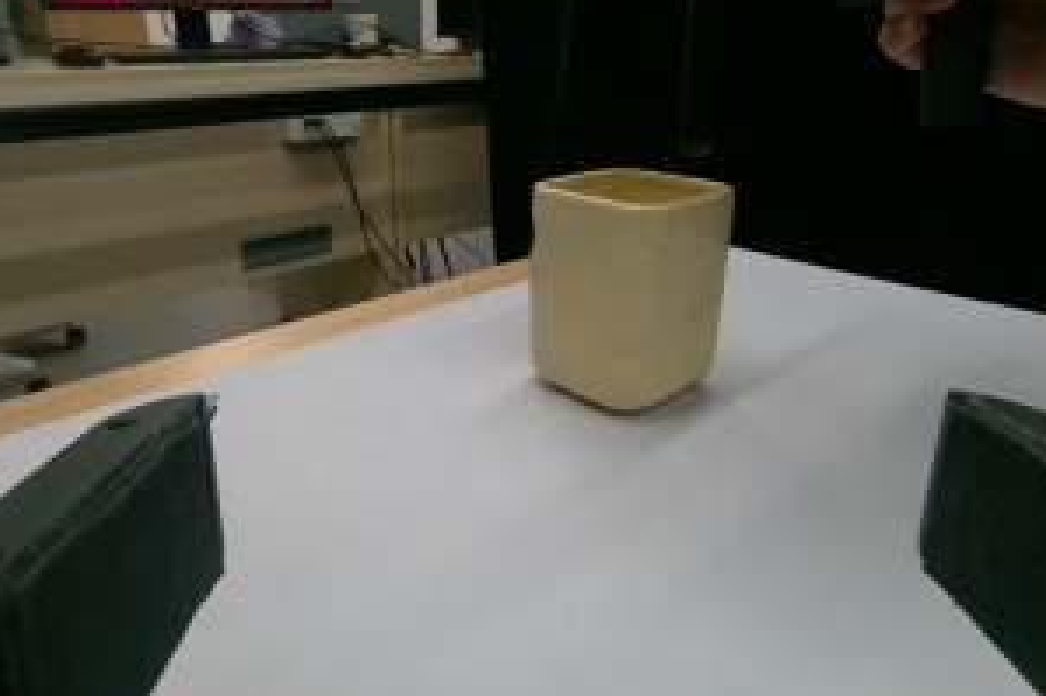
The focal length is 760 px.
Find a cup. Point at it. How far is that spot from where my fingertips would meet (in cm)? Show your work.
Where the fingertips would meet: at (552, 428), depth ≈ 11.4 cm
Cup: at (627, 288), depth ≈ 36.1 cm
Ahead = object depth - fingertip depth = 36.1 - 11.4 = 24.7 cm
Right of the fingertips ≈ 5.7 cm
Down from the fingertips ≈ -5.0 cm
Straight-line distance = √(ahead² + right² + down²) = √(24.7² + 5.7² + (-5.0)²) = 25.8 cm
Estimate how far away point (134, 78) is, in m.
1.300
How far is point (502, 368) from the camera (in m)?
0.454
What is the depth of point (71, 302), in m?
1.380
